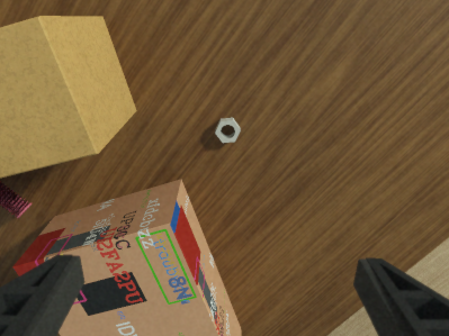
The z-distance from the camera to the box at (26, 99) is 169 mm.
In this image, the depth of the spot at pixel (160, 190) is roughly 277 mm.
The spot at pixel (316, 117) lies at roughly 268 mm from the camera.
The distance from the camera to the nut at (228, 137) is 267 mm.
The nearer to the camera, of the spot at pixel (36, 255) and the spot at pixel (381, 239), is the spot at pixel (36, 255).
